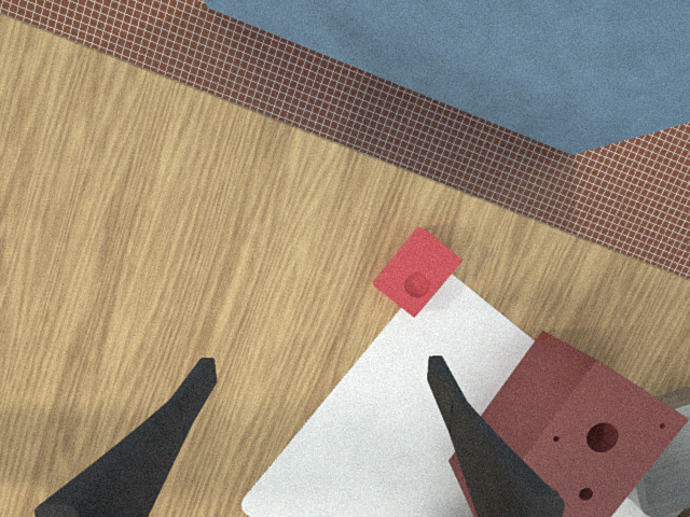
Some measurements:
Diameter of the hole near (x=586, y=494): 1cm
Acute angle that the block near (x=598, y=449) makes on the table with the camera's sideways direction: 58°
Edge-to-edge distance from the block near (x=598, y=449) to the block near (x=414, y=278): 11cm
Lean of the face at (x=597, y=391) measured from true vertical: 90°
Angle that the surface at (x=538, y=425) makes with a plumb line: 1°
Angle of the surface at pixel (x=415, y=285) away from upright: 90°
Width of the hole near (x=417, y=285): 2cm
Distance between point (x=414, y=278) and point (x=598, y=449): 18cm
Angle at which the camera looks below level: 83°
